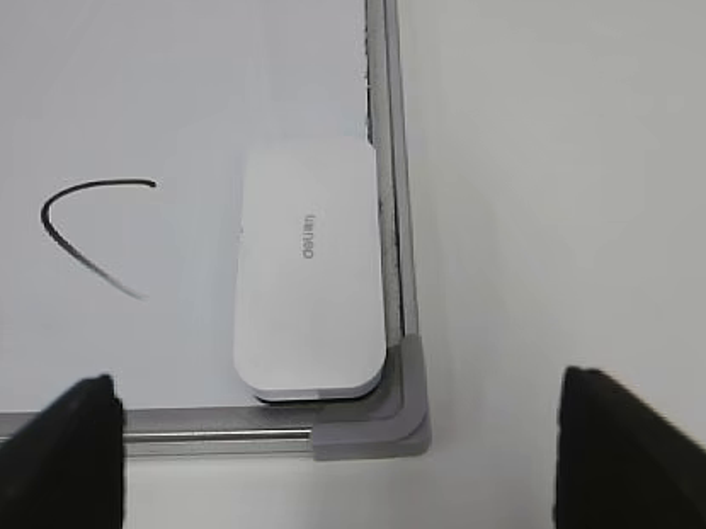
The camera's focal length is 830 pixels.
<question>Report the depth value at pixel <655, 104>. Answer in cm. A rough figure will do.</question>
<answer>44cm</answer>
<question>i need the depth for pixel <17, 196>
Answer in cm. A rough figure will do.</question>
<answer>41cm</answer>
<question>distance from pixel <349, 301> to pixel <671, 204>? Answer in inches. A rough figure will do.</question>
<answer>6in</answer>
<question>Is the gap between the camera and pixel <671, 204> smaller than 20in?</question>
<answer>Yes</answer>
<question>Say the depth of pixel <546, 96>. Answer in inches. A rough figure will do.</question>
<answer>17in</answer>
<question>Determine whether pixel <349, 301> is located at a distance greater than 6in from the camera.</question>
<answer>Yes</answer>
